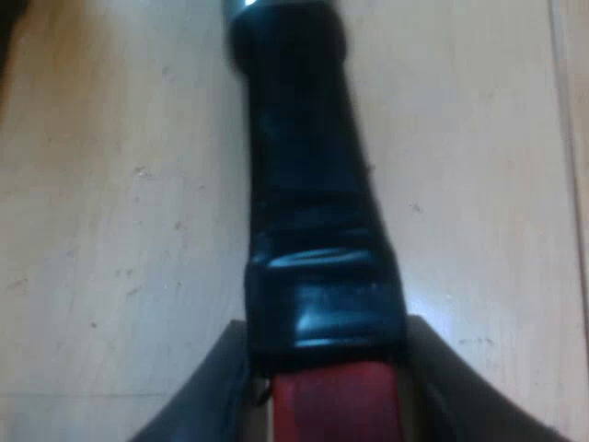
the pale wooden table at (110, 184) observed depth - 24.5 centimetres.
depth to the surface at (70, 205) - 24.3 centimetres.
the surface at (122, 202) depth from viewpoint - 24.1 centimetres.
